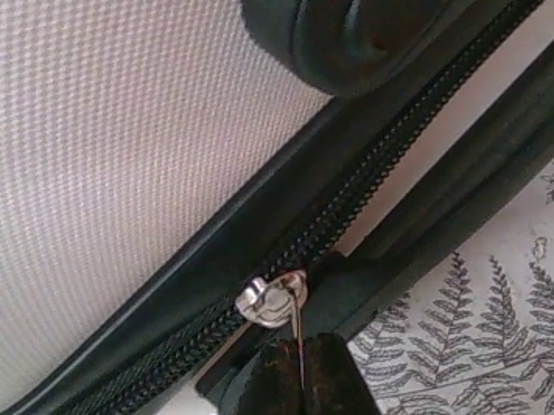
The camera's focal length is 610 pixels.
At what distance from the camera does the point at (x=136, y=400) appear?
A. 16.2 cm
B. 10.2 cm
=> B. 10.2 cm
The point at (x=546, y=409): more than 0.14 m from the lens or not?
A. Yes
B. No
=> A. Yes
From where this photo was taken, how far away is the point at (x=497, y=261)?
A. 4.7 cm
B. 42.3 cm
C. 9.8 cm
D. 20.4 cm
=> D. 20.4 cm
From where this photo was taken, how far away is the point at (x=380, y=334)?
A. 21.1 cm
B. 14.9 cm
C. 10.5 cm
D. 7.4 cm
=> A. 21.1 cm
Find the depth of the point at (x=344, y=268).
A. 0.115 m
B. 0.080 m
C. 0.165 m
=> A. 0.115 m
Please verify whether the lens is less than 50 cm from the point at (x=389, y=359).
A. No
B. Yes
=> B. Yes
